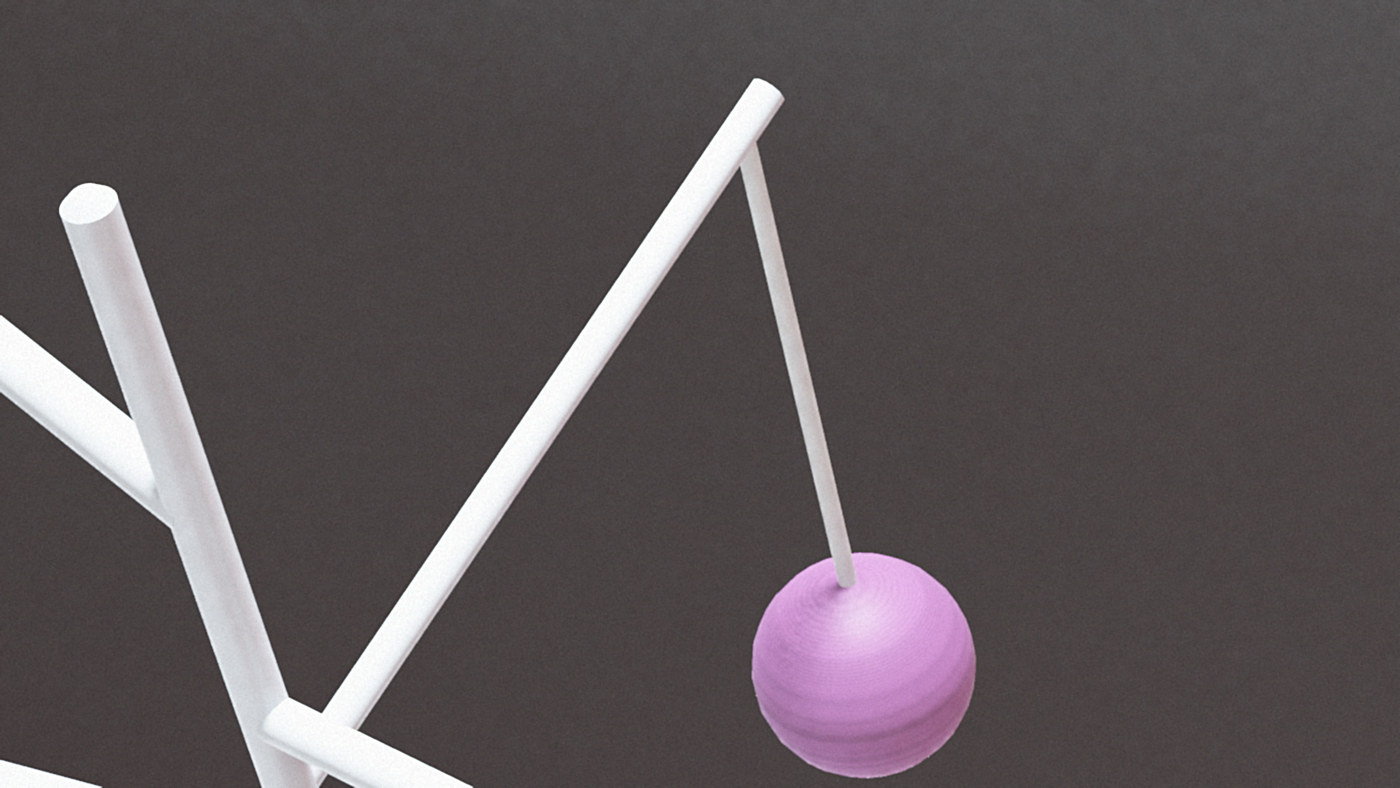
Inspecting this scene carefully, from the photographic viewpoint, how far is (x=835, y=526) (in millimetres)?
924

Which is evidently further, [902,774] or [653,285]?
[902,774]

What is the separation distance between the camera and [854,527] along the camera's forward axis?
4.871 feet

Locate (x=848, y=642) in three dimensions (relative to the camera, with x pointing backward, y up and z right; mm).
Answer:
(-928, -47, 28)

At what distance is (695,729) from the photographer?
1592 millimetres

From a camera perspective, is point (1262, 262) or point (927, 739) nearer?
point (927, 739)

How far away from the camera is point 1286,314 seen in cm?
133.6

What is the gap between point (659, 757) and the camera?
1612 mm

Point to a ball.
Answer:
(864, 666)

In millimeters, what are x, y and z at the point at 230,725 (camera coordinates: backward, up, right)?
(-1721, -115, -163)

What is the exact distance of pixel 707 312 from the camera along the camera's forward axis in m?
1.45

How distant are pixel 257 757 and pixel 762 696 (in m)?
0.15

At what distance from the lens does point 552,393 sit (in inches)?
33.38

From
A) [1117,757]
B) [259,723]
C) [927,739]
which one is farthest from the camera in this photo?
[1117,757]

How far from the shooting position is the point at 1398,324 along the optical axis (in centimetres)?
131.8

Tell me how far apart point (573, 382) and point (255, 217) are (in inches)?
26.99

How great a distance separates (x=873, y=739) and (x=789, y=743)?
19mm

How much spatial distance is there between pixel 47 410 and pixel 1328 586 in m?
0.67
